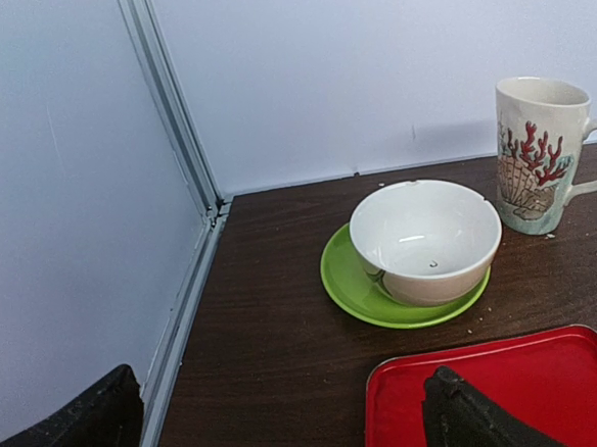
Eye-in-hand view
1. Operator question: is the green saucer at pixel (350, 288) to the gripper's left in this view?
no
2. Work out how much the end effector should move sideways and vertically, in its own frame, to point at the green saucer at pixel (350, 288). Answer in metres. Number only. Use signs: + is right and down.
0.058, 0.088
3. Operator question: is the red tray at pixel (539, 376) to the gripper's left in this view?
no
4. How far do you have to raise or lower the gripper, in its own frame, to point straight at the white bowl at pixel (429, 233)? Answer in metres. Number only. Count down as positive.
0.048
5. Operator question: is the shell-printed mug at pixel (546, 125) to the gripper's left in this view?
no
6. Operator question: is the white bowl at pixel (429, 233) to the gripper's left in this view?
no
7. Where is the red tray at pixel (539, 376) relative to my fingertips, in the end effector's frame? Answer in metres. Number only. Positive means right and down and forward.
0.179, 0.088, 0.049
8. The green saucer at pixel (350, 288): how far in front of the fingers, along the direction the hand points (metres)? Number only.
0.167
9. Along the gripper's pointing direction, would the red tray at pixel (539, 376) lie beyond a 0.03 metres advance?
yes
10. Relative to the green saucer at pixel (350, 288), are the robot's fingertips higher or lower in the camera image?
lower
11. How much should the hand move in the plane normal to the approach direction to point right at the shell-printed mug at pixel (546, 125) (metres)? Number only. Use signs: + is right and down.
0.212, -0.063
